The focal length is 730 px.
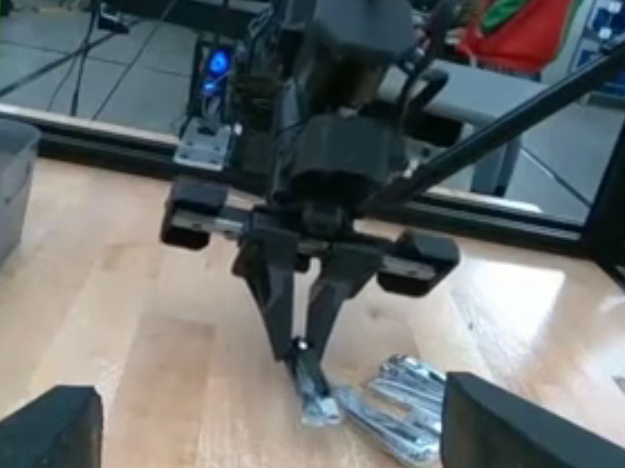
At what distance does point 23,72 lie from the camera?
138.64 inches

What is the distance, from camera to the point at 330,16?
1.398ft

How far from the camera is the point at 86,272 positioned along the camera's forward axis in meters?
0.50

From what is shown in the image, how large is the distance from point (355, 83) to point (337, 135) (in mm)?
47

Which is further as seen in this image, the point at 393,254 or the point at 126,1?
the point at 126,1

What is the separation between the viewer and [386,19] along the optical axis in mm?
437

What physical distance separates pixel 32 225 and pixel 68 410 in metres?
0.51

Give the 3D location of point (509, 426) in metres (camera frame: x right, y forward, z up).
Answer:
(0.023, 0.089, -0.023)

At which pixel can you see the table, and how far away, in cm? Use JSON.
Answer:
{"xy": [175, 377], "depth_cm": 40.4}

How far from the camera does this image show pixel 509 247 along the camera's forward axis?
2.485 feet

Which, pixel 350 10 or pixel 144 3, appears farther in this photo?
pixel 144 3

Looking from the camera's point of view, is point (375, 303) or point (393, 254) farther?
point (375, 303)

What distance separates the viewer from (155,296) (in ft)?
1.60

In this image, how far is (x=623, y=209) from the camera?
0.76 metres

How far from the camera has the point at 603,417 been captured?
47.9 centimetres

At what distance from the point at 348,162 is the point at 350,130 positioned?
1.8 centimetres

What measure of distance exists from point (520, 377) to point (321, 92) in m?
0.23

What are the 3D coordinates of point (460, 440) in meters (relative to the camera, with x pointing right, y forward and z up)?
(0.020, 0.101, -0.028)
